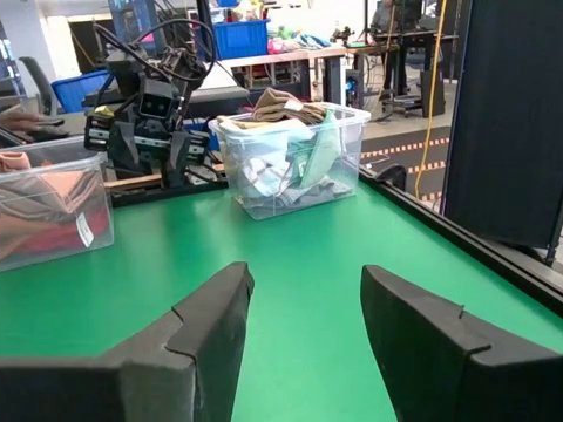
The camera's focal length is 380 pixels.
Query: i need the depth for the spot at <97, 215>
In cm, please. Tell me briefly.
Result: Close to 58.9 centimetres.
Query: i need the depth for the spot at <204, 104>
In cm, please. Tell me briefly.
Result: Close to 115.3 centimetres.
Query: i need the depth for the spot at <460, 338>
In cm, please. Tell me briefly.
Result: Close to 6.3 centimetres.
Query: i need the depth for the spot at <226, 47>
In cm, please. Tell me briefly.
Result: Close to 258.0 centimetres.
